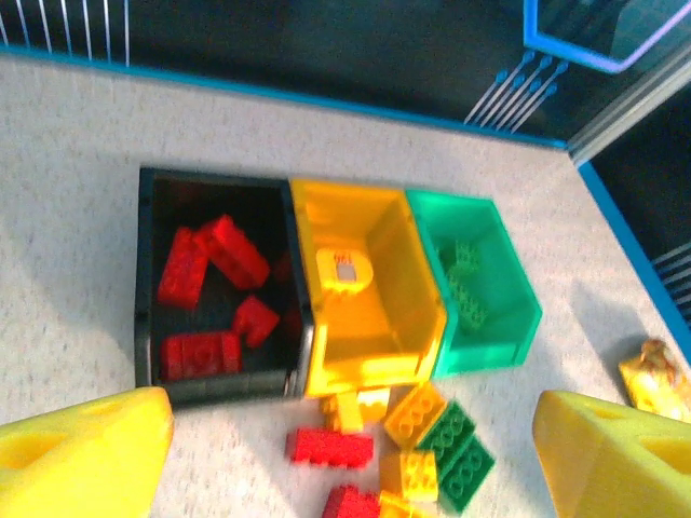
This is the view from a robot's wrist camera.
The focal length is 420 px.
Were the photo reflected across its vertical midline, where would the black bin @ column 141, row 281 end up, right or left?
right

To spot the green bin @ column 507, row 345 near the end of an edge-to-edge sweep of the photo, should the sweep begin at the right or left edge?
left

